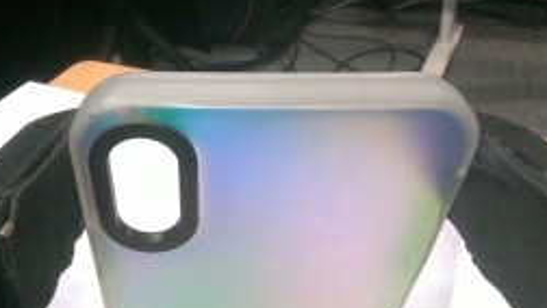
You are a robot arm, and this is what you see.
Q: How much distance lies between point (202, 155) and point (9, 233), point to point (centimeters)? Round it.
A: Somewhere around 3cm.
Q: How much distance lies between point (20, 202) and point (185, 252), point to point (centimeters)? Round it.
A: Somewhere around 3cm.
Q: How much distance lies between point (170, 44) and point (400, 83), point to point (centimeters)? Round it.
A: Somewhere around 163cm.
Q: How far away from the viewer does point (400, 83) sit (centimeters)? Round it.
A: Somewhere near 7cm.
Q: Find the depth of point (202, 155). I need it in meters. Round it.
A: It's roughly 0.07m from the lens.
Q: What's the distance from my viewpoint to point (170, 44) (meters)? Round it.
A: Looks like 1.61m.
